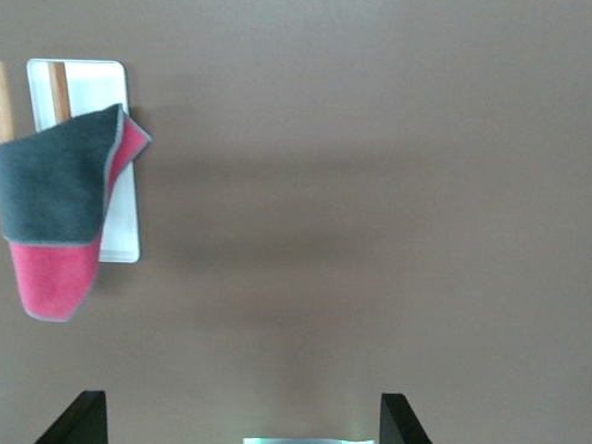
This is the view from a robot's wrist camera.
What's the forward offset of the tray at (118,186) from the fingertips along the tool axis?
roughly 38.6 cm

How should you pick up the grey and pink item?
Pinch a fold of the soft fabric and lift it slowly so it doesn't drag the things beneath it along.

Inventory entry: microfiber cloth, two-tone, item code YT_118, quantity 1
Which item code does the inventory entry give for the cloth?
YT_118

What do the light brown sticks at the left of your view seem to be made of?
Wood

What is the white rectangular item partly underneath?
The grey and pink cloth

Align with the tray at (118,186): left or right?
left

